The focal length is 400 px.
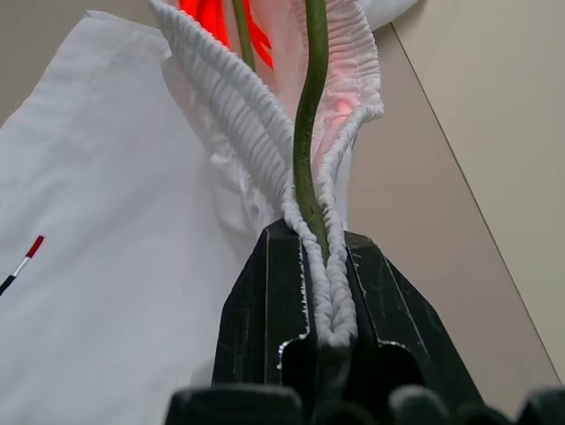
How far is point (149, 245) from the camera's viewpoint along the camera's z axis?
230 mm

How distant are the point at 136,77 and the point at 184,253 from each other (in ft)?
0.41

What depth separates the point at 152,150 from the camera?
9.93 inches

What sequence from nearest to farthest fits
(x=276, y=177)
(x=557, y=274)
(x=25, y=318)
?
(x=276, y=177)
(x=25, y=318)
(x=557, y=274)

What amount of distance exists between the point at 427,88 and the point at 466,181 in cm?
9.0

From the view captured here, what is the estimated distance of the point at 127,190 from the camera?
23.9 centimetres

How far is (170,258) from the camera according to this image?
0.23m

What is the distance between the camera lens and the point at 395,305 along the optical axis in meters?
0.06

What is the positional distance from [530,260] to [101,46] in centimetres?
35.7

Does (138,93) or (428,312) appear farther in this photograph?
(138,93)

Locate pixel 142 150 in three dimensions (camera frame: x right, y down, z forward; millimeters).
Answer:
(-88, -39, 251)

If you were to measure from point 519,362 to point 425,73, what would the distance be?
0.802ft

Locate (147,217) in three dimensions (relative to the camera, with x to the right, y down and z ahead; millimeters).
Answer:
(-80, 3, 236)

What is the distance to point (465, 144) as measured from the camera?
0.34 m

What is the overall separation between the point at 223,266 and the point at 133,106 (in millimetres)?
122

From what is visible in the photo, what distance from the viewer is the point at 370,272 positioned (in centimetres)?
6.7

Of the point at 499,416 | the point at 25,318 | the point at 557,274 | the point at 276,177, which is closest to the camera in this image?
the point at 499,416

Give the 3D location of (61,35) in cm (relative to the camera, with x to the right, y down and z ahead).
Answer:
(-14.9, -11.9, 26.5)

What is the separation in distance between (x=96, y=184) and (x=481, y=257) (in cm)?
27.5

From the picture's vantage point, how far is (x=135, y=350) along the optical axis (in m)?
0.21

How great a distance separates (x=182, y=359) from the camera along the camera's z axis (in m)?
0.21

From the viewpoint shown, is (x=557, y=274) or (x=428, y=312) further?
(x=557, y=274)

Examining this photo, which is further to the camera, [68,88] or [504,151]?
[504,151]
